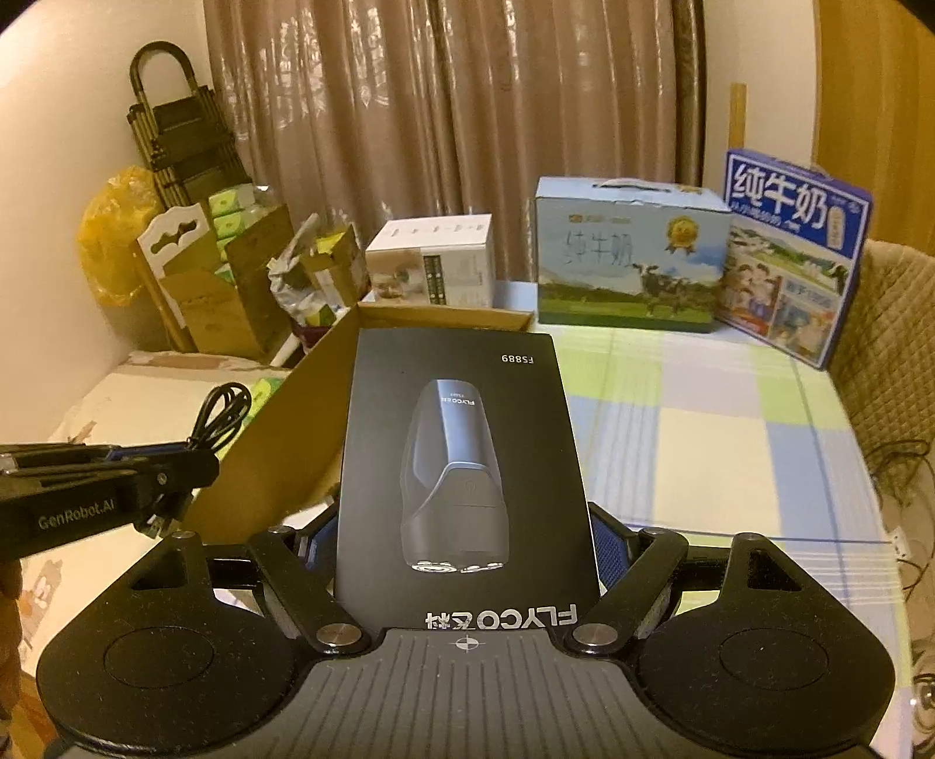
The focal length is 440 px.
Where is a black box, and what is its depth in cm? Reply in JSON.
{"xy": [466, 525], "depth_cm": 11.1}
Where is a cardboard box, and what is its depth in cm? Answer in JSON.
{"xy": [439, 259], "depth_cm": 59.8}
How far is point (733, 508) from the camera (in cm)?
37.6
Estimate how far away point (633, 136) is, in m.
1.149
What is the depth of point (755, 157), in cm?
42.8
